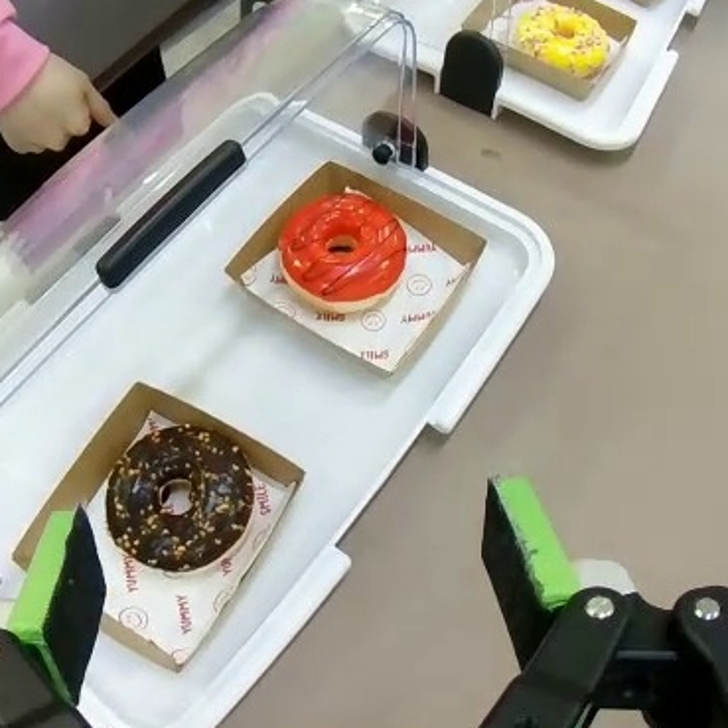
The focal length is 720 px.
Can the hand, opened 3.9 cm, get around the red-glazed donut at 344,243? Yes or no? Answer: no
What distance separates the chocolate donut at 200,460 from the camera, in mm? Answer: The depth is 420 mm.
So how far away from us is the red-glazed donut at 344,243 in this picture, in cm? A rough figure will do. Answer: Depth: 53 cm.
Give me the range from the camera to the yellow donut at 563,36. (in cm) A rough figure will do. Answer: It's roughly 62 cm from the lens.
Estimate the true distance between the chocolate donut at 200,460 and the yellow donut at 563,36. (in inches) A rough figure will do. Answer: I'd say 20 in.
